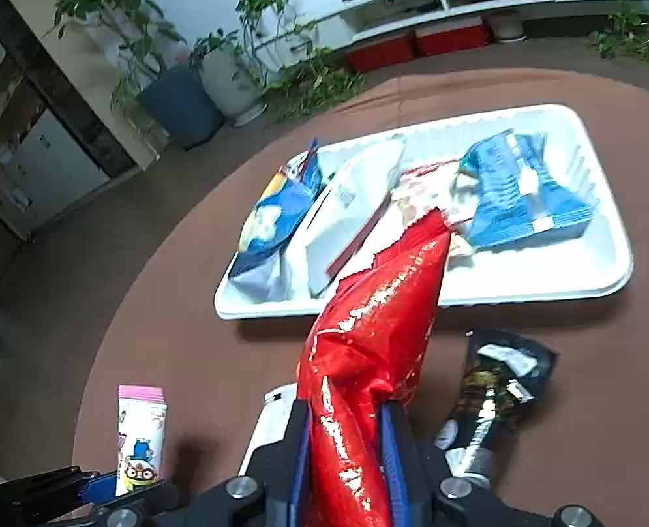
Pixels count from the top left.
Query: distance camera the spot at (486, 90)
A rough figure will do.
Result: Roughly 36 cm
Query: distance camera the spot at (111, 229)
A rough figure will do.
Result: Roughly 224 cm
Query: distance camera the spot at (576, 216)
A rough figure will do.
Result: Roughly 19 cm
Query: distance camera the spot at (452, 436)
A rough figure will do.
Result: Roughly 13 cm
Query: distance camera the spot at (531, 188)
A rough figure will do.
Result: Roughly 20 cm
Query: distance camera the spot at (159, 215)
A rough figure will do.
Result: Roughly 191 cm
